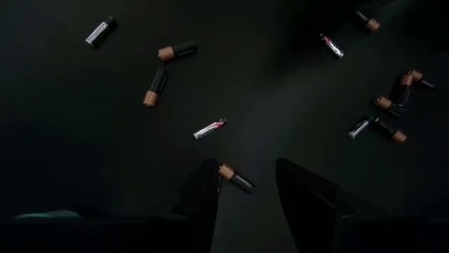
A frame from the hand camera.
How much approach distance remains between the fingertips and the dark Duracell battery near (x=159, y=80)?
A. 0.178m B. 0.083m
A.
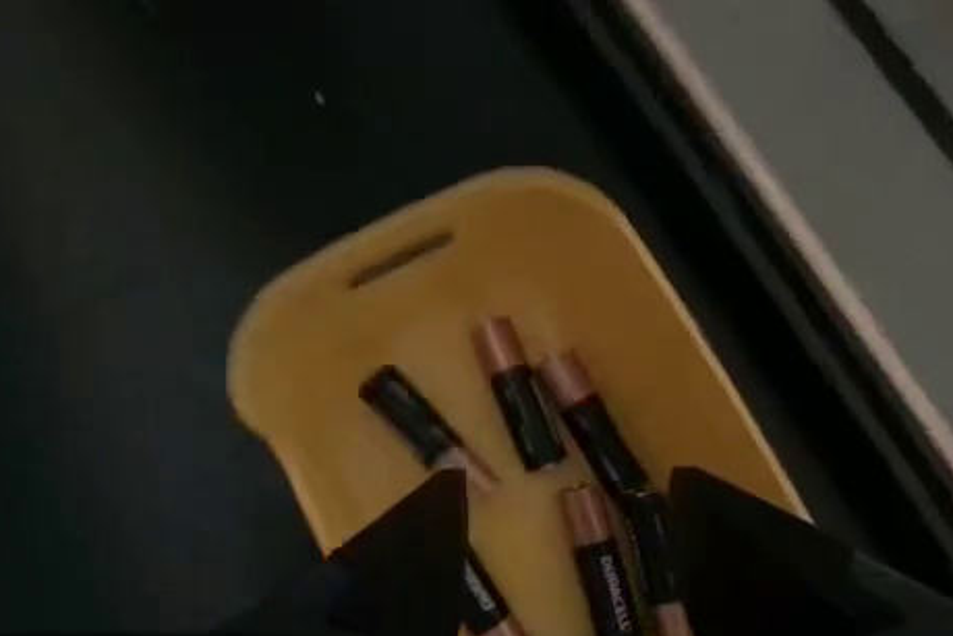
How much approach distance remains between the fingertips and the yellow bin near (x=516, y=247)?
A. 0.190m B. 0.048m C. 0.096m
C.
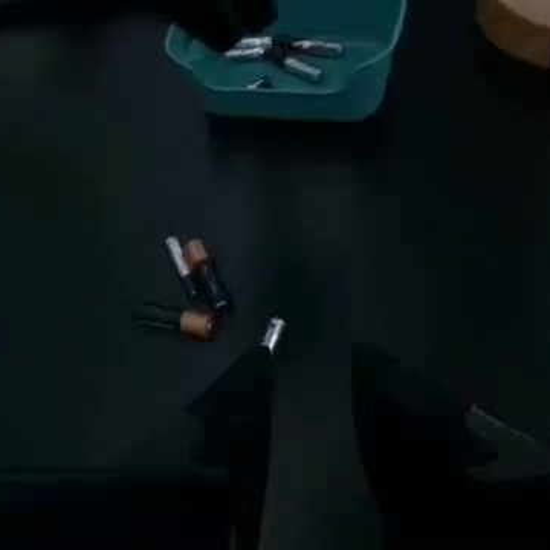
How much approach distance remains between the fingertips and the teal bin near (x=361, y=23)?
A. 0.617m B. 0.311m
B.
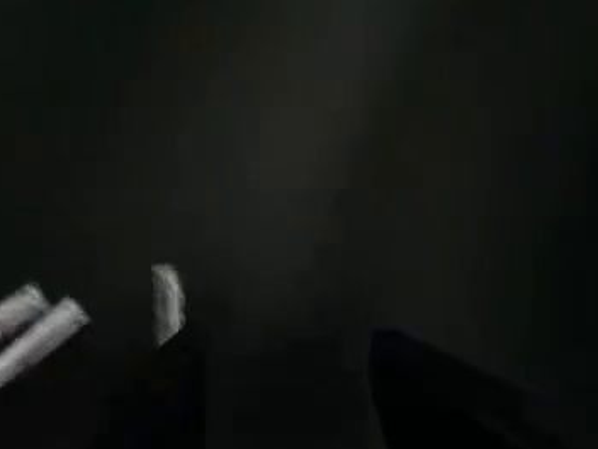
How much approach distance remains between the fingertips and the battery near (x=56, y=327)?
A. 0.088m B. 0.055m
B.
